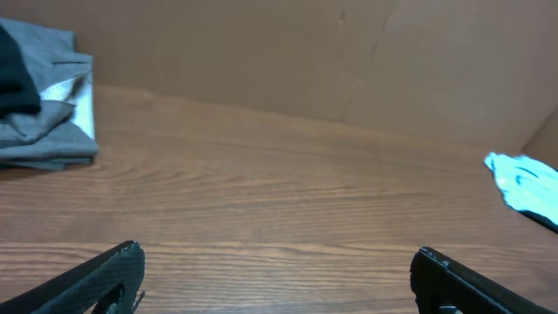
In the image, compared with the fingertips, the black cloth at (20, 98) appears higher.
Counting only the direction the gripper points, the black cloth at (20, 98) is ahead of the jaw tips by 22.6 cm.
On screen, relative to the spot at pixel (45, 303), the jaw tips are higher.
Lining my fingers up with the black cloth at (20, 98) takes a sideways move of 27.8 cm left.
